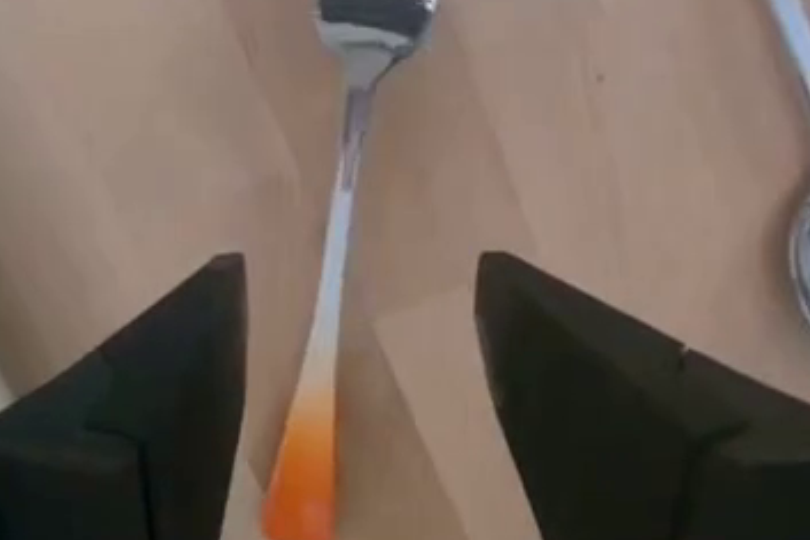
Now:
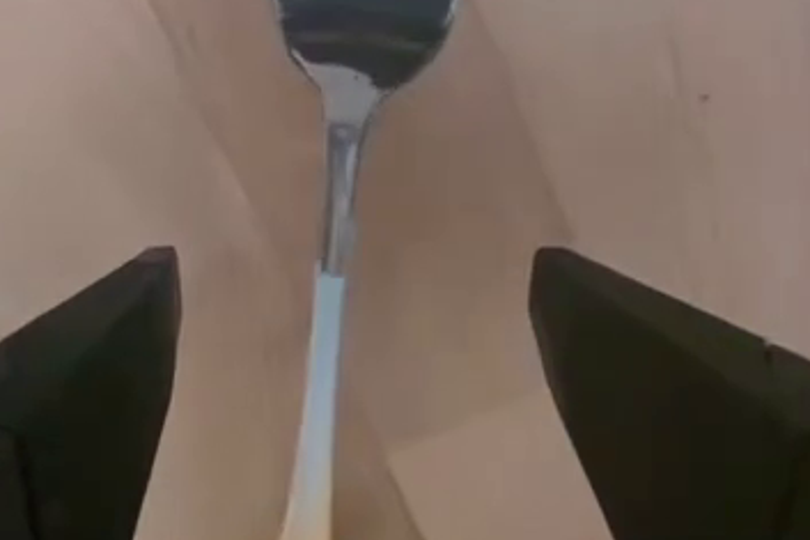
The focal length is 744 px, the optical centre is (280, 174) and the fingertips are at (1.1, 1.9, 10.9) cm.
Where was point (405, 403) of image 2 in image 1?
[390, 277]
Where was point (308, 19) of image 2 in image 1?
[335, 15]
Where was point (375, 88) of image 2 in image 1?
[378, 65]
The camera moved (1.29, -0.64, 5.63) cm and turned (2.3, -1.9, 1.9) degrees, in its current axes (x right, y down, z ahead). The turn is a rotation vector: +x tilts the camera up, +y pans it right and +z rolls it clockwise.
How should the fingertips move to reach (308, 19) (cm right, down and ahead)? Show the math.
Same point in image 1: (335, 15)
Lens distortion: small
Corrected for the turn = (335, 15) rotated by (-2.3, 1.9, -1.9) degrees = (355, 43)
Shift in x = 355 - 308 = 47 px
Pixels from centre = 355 - 280 = 75 px
Depth = (focal length * move right - pixels from centre * move ahead) / shift = (744 * 1.29 - 75 * 5.63) / 47 = (959.76 - 422.25) / 47 = 537.51 / 47 = 11.4 cm
Right of the camera = (x - centre x) * depth / focal length = (308 - 280) * 11.4 / 744 = 0.4 cm
Down from the camera = (y - centre y) * depth / focal length = (19 - 174) * 11.4 / 744 = -2.4 cm
Offset = (right, down, depth) - fingertips = (0.4, -2.4, 11.4) - (1.1, 1.9, 10.9) = (-0.7, -4.3, 0.5) cm
Between the fingers? no
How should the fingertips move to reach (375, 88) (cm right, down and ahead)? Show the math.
Same point in image 1: (378, 65)
Lens distortion: small
Corrected for the turn = (378, 65) rotated by (-2.3, 1.9, -1.9) degrees = (399, 91)
Shift in x = 399 - 375 = 24 px
Pixels from centre = 399 - 280 = 119 px
Depth = (focal length * move right - pixels from centre * move ahead) / shift = (744 * 1.29 - 119 * 5.63) / 24 = (959.76 - 669.97) / 24 = 289.79 / 24 = 12.1 cm
Right of the camera = (x - centre x) * depth / focal length = (375 - 280) * 12.1 / 744 = 1.5 cm
Down from the camera = (y - centre y) * depth / focal length = (88 - 174) * 12.1 / 744 = -1.4 cm
Offset = (right, down, depth) - fingertips = (1.5, -1.4, 12.1) - (1.1, 1.9, 10.9) = (0.4, -3.3, 1.2) cm
Between the fingers? no
